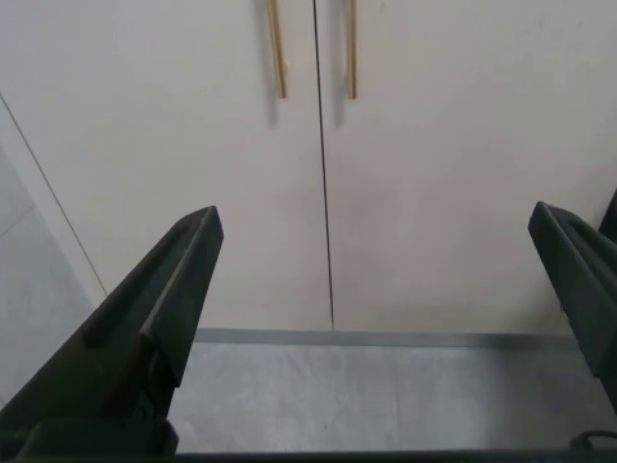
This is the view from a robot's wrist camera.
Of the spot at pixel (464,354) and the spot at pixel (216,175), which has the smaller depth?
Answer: The spot at pixel (216,175)
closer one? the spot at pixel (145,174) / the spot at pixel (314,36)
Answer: The spot at pixel (314,36)
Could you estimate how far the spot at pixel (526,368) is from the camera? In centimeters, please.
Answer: Around 79.1 cm
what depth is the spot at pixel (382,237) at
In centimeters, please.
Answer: Around 62.3 cm
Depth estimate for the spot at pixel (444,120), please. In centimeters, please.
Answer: Around 49.8 cm
